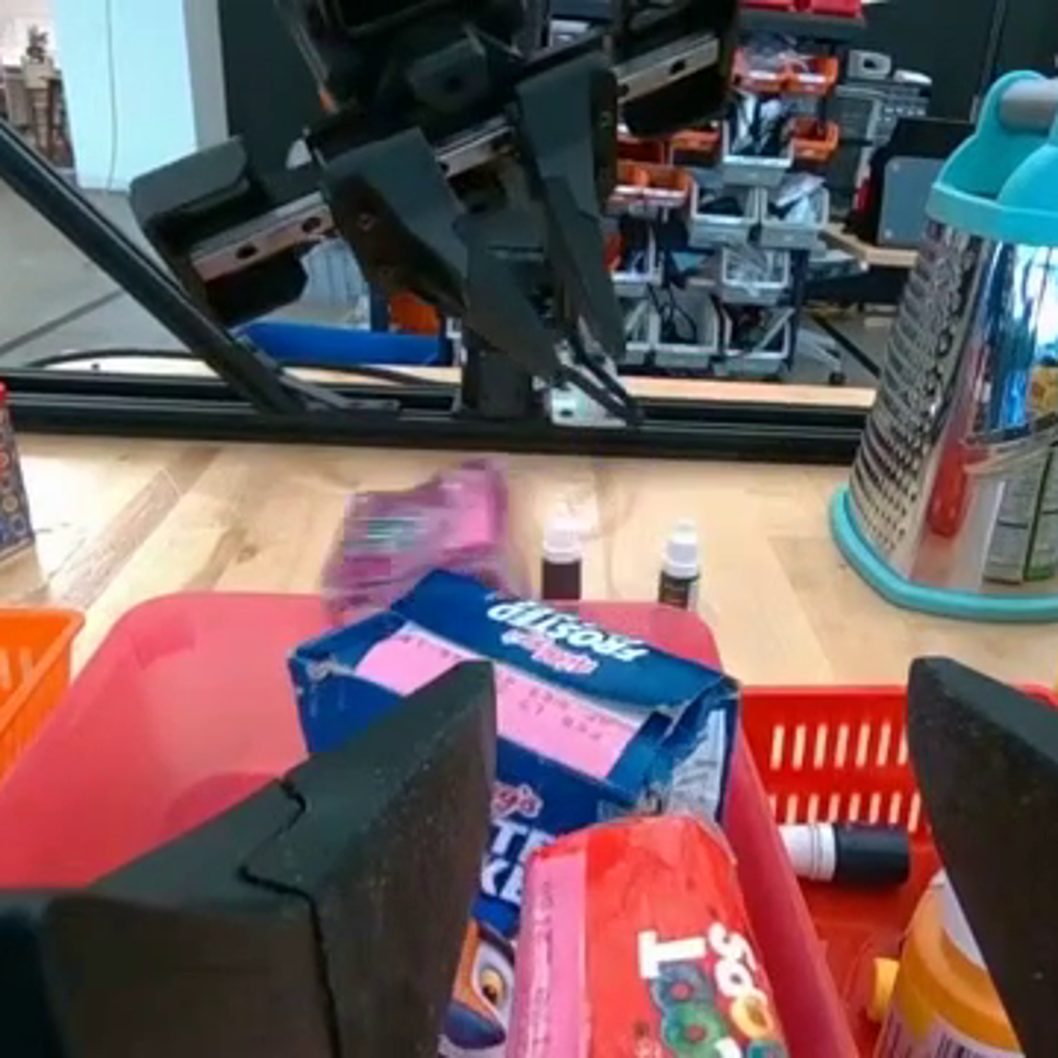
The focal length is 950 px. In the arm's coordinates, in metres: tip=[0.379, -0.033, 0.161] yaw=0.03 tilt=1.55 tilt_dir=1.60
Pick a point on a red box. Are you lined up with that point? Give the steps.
Red box: pixel (648, 941)
Where the gripper would land, going straight down: (677, 909)
Error right in the image ≈ -0.004 m
Error up in the image ≈ -0.005 m
Image right, in the arm's axes = (cos(yaw), sin(yaw)) = (cos(0.03), sin(0.03)) = (1.000, 0.030)
Image up, in the arm's axes = (-sin(yaw), cos(yaw)) = (-0.030, 1.000)
Move = error right × image right + error up × image up = -0.004 × (1.000, 0.030) + (-0.005) × (-0.030, 1.000) = (-0.004, -0.005) m
Target = tip + move = (0.379, -0.033) + (-0.004, -0.005) = (0.375, -0.038) m
Length of the move = √((-0.004)² + (-0.005)²) = 0.006 m
Lined up (within 0.02 m)? 0.006 < 0.02, so yes
